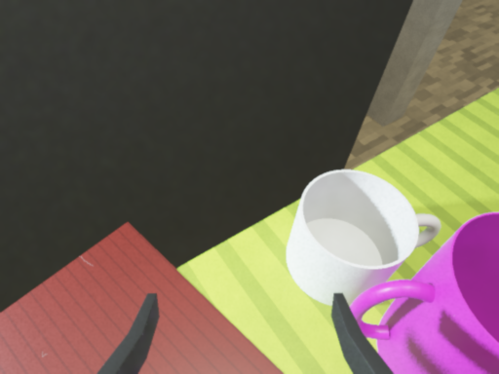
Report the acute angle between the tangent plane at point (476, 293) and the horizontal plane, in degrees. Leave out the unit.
87
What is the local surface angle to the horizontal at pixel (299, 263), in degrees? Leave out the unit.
90
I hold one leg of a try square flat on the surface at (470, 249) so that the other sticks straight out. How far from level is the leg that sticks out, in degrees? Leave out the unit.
1
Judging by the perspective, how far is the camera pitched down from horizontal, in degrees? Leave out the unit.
51
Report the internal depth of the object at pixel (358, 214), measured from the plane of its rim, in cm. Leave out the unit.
7.0
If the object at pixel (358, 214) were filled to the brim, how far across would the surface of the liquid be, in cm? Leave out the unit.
8.5
